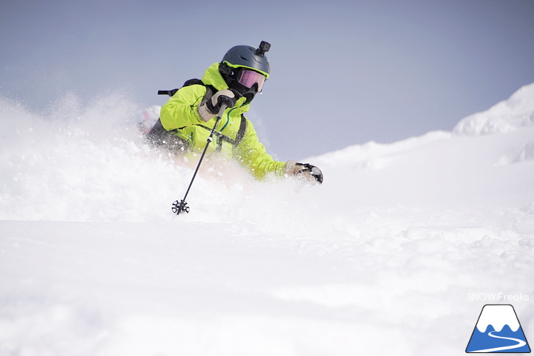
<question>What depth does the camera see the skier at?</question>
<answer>2.42 metres</answer>
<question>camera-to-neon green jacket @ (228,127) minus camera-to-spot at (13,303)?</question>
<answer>1.66 metres</answer>
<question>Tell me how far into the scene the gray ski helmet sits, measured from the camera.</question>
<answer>2.32 metres</answer>
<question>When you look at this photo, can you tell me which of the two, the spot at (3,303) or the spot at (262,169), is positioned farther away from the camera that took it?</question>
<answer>the spot at (262,169)</answer>
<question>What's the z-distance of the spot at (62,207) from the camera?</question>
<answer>1.59 metres</answer>
